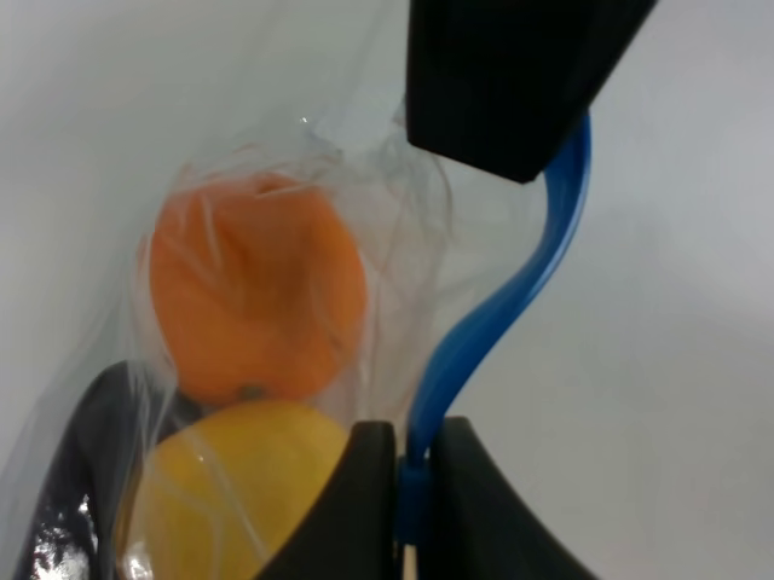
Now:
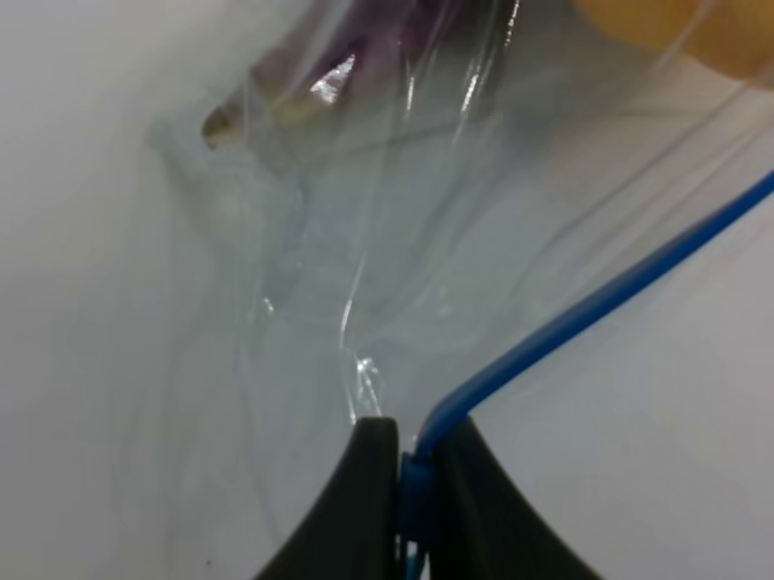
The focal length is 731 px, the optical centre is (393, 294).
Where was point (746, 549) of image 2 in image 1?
out of view
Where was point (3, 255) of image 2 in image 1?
out of view
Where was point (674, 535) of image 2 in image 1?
out of view
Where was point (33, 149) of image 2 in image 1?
out of view
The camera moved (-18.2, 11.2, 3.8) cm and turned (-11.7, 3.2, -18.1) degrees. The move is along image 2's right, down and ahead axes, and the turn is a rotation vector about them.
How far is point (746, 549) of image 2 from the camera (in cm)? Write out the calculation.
Match in image 1: out of view, so can't triangulate
Estimated depth ≈ 18.5 cm
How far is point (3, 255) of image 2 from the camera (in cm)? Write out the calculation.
Match in image 1: out of view, so can't triangulate
Estimated depth ≈ 25.6 cm
